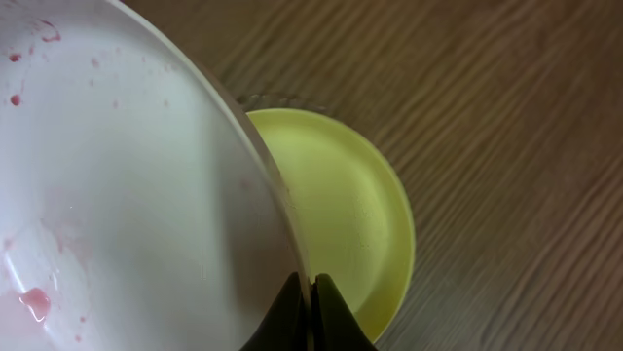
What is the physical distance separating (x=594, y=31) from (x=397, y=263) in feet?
0.84

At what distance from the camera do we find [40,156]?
13.1cm

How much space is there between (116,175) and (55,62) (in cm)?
4.6

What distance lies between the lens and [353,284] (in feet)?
0.77

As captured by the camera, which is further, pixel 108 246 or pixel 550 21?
pixel 550 21

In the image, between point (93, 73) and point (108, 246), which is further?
point (108, 246)

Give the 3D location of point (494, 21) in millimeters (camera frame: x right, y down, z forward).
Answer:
(153, -125, 257)

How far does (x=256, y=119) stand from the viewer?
0.754 feet

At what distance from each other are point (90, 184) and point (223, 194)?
6.2 centimetres

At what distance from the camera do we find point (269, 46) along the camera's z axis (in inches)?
9.45

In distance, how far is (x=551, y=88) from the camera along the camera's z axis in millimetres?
259

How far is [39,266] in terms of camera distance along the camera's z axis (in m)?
0.14

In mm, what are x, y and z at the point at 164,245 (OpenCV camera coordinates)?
(-58, 29, 126)

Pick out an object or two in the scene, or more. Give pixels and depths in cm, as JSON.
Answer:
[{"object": "white plate", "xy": [116, 195], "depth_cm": 12.7}]

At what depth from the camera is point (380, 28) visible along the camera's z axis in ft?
0.82

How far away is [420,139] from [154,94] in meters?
0.20

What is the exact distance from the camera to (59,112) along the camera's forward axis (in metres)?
0.12

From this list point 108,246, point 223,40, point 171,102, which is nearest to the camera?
point 171,102
